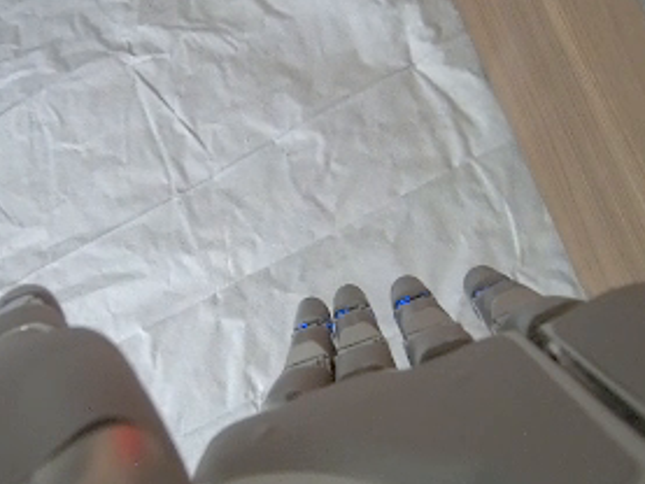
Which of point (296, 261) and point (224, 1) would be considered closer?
point (296, 261)

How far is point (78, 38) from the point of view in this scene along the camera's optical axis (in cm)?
63.2

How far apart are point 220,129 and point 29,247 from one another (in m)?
0.28

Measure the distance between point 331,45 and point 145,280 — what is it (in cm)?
32.7

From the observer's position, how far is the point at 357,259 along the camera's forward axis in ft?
1.83

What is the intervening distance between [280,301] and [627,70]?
1.164ft

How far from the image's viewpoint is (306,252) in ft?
1.85

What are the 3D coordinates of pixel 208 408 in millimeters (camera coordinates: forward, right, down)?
(553, -129, 168)

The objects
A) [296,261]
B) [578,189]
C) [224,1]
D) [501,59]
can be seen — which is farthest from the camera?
[224,1]

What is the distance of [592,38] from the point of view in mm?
353

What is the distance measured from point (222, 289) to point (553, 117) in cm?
35.2

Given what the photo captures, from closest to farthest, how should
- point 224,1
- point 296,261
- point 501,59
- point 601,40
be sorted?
point 601,40, point 501,59, point 296,261, point 224,1

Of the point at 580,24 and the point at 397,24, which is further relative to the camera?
the point at 397,24

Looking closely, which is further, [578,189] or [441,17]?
[441,17]

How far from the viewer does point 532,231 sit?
54.2 centimetres

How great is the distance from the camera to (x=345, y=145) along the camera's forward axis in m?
0.57

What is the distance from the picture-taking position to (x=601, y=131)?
15.16 inches

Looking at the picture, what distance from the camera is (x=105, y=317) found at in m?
0.58

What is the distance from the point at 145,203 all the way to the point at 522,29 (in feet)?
1.37

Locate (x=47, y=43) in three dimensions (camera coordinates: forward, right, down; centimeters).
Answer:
(63.6, -36.3, -24.0)

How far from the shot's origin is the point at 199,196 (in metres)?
0.59

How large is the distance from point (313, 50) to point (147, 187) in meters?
0.24

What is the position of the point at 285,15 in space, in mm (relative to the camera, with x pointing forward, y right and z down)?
(601, -48, -242)
